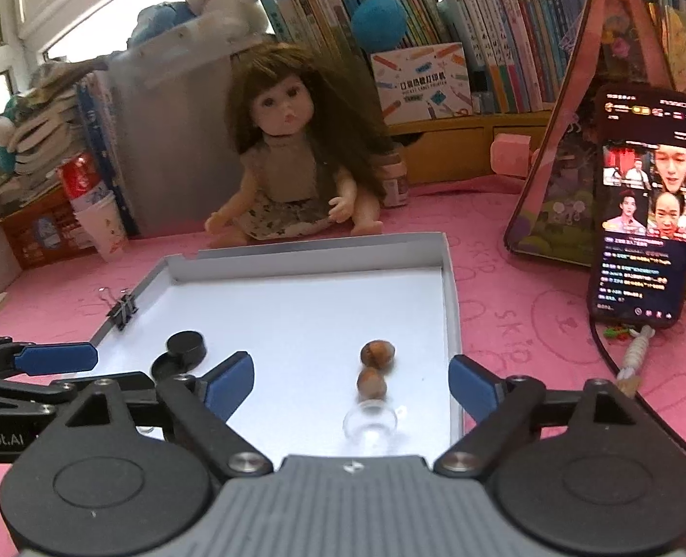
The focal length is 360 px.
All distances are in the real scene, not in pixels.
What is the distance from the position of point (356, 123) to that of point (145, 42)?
372 millimetres

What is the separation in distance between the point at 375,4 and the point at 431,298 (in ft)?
1.19

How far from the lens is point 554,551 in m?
0.03

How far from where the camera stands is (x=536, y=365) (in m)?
0.21

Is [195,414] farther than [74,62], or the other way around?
[74,62]

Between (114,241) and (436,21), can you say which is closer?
(436,21)

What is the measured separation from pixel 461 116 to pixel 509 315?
11.20 inches

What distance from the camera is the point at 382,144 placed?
39.6 centimetres

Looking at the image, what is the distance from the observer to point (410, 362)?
236 mm

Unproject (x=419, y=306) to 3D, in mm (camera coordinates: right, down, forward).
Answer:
(60, 22, 280)

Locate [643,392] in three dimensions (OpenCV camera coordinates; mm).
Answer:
(189, 74, 164)

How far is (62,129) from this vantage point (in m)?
0.43

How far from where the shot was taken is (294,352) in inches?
10.49

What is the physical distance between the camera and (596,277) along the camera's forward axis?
0.703ft

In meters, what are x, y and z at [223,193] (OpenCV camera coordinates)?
(-0.175, -0.123, 0.501)

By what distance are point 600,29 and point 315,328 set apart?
315 mm

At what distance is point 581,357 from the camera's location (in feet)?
0.67

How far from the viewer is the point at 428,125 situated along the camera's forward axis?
41.9cm

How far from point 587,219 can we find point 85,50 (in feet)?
3.29

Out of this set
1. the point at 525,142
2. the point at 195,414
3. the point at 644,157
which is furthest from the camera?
the point at 525,142

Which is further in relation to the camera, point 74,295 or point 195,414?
point 74,295

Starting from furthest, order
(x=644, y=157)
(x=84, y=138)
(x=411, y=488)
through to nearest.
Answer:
(x=84, y=138) > (x=644, y=157) > (x=411, y=488)

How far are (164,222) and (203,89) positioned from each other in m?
0.22
